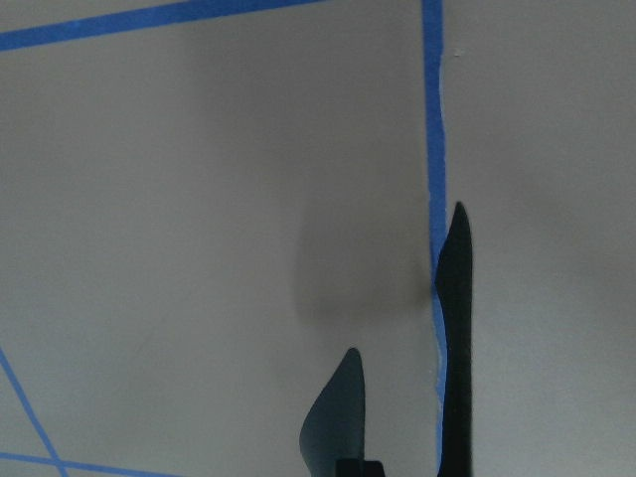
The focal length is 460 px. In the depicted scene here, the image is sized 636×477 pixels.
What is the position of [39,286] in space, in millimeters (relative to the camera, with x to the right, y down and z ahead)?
(-223, 40, 366)

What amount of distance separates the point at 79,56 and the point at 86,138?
51 millimetres

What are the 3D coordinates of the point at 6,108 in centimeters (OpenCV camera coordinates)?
(-20.6, -8.5, 30.1)

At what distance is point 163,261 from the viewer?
12.90 inches

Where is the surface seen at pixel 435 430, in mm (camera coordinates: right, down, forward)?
(89, 147, 347)

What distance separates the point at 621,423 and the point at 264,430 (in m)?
0.27

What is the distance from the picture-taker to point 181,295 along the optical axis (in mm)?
339

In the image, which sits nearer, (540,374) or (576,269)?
(576,269)

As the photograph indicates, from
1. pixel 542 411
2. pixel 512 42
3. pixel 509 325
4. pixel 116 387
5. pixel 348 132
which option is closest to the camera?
pixel 512 42

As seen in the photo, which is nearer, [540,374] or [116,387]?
[540,374]

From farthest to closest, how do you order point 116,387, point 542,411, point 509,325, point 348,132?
1. point 116,387
2. point 542,411
3. point 509,325
4. point 348,132

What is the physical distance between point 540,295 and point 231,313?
20.8 cm

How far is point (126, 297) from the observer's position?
351 mm

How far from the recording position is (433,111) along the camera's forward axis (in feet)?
0.80

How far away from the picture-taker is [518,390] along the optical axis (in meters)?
0.32

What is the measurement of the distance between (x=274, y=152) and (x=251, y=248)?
70 mm

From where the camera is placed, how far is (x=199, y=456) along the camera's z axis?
424 millimetres

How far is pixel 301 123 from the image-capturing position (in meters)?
0.26

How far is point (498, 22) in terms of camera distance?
22.0 centimetres

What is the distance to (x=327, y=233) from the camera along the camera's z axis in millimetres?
290

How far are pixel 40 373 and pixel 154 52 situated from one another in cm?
31.9

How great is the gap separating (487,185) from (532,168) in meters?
0.02

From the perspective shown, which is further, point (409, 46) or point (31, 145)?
point (31, 145)
